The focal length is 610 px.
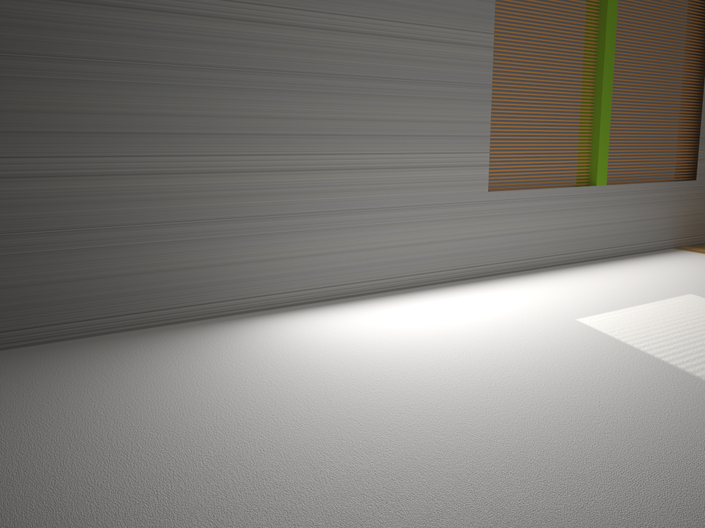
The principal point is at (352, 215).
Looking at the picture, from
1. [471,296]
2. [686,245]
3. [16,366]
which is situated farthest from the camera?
[686,245]

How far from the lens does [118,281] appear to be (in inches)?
130

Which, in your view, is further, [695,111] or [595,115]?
[695,111]

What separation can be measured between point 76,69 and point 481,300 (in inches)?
109

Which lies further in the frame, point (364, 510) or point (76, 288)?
point (76, 288)

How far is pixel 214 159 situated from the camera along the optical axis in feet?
11.5

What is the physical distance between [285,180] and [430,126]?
3.84 ft

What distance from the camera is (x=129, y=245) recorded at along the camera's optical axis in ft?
10.8

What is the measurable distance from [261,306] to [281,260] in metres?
0.30

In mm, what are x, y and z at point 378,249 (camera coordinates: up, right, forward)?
(-237, 177, 4166)

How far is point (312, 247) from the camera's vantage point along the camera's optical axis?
3.90 m

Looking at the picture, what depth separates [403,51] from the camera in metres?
4.08

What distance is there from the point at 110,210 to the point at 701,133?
18.2 ft

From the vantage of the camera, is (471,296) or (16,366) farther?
(471,296)

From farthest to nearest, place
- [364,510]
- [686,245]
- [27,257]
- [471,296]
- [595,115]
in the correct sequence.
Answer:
[686,245] > [595,115] > [471,296] > [27,257] > [364,510]

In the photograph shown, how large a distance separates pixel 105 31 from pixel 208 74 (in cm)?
56

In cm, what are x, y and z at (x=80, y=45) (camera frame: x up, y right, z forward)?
(86, -137, 307)

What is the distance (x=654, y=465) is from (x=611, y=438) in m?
0.20

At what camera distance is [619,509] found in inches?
70.5

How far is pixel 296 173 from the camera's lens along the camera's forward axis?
3776mm

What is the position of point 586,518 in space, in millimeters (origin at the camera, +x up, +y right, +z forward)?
(-871, 672, 1749)

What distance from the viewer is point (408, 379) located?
273 centimetres

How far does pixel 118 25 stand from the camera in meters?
3.15
